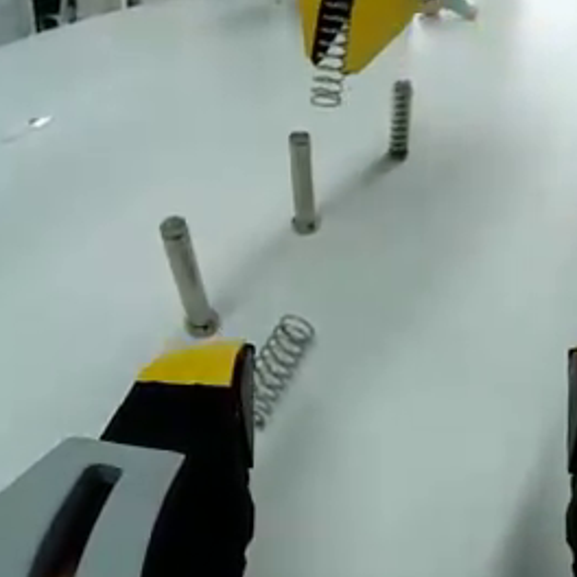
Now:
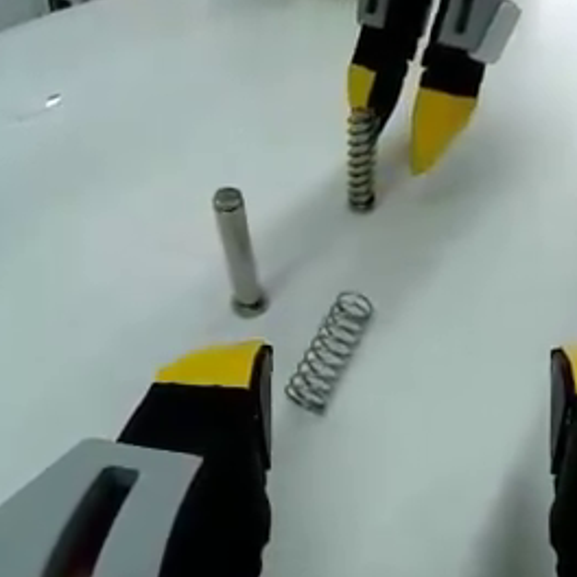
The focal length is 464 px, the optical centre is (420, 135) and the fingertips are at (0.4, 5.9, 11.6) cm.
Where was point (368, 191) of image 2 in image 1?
[313, 210]
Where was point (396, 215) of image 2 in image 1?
[344, 238]
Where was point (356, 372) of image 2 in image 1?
[296, 392]
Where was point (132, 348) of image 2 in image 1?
[100, 363]
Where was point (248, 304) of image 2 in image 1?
[200, 326]
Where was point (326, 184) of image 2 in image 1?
[276, 209]
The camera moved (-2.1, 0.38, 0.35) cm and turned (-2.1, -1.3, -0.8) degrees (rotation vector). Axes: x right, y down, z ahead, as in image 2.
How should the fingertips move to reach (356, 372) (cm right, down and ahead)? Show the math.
In image 1: (296, 392)
Lens distortion: too large to triangulate
Depth by eye ≈ 15.6 cm
Right of the camera ≈ -2.4 cm
Down from the camera ≈ 8.8 cm
Offset = (right, down, depth) - fingertips = (-2.4, 8.8, 15.6) - (0.4, 5.9, 11.6) = (-2.8, 2.9, 4.0) cm
If I closed now, would that point be between the fingertips? no
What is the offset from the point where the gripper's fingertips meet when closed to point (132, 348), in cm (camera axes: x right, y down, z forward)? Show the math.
In image 1: (100, 363)
Lens distortion: too large to triangulate
Depth by eye ≈ 14.7 cm
Right of the camera ≈ -11.7 cm
Down from the camera ≈ 8.7 cm
Offset = (right, down, depth) - fingertips = (-11.7, 8.7, 14.7) - (0.4, 5.9, 11.6) = (-12.1, 2.8, 3.1) cm
If I closed now, would that point be between the fingertips? no
